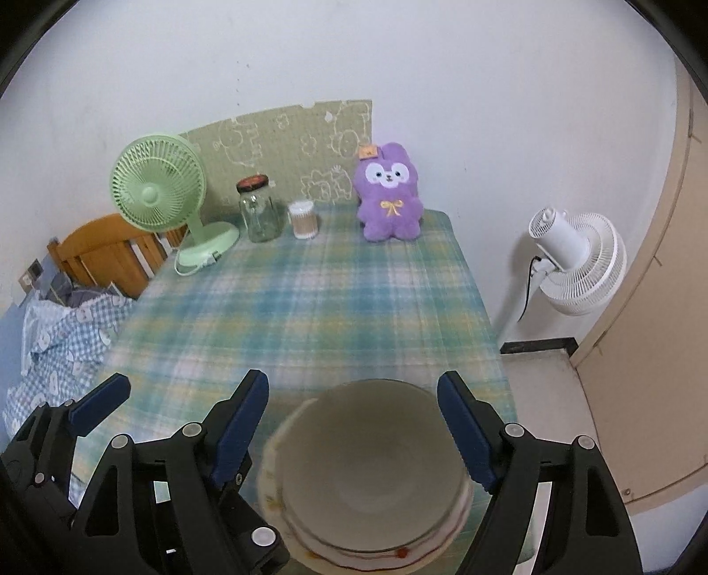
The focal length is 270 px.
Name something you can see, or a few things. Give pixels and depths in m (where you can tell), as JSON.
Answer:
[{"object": "white fan", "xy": [575, 261], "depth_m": 0.481}, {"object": "bowl", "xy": [372, 460], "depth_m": 0.163}, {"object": "table", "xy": [310, 310], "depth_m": 0.428}, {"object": "stacked plates", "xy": [336, 551]}, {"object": "wooden headboard", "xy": [111, 252]}]

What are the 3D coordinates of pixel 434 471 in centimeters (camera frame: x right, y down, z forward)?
(5.2, 10.6, 14.3)

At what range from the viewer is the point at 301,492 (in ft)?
0.469

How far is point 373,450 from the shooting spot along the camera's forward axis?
6.61 inches

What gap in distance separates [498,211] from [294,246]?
1.765 feet

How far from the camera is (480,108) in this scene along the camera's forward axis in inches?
17.63

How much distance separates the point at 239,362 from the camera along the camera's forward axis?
1.194ft

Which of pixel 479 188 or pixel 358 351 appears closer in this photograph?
pixel 358 351

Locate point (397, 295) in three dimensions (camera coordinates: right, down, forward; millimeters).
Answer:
(73, -12, 438)

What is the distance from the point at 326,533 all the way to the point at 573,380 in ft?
4.590

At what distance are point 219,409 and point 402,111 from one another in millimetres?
622

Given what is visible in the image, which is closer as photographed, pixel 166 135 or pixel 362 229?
pixel 166 135

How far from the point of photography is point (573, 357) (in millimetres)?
1014

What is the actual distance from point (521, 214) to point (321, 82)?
2.013 feet

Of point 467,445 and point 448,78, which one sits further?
point 448,78

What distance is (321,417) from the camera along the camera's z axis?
0.185 m

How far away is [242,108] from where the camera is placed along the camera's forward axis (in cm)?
46.9

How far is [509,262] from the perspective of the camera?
0.751 m
